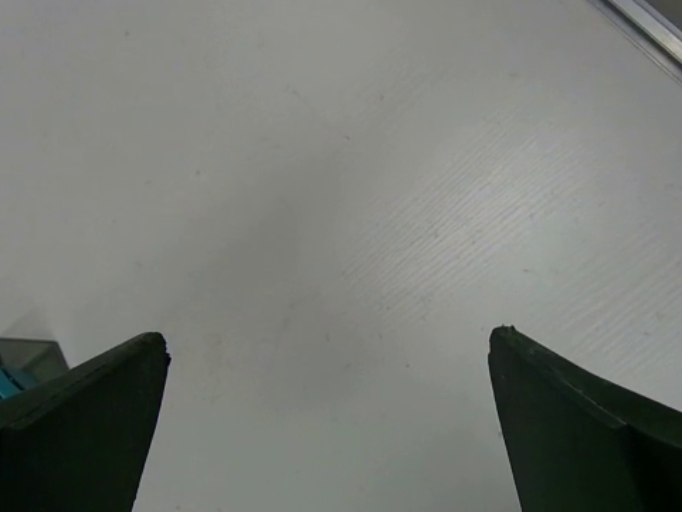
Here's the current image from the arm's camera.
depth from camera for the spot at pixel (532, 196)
Its depth is about 36.4 cm.

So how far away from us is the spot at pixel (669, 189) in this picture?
The spot at pixel (669, 189) sits about 34.0 cm away.

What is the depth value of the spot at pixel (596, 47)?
It's roughly 36.7 cm from the lens.

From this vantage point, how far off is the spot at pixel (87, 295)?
45.8 cm or so.

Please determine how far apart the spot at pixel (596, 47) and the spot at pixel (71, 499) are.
The distance is about 38.9 cm.

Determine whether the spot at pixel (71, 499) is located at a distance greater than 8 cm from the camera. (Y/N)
Y

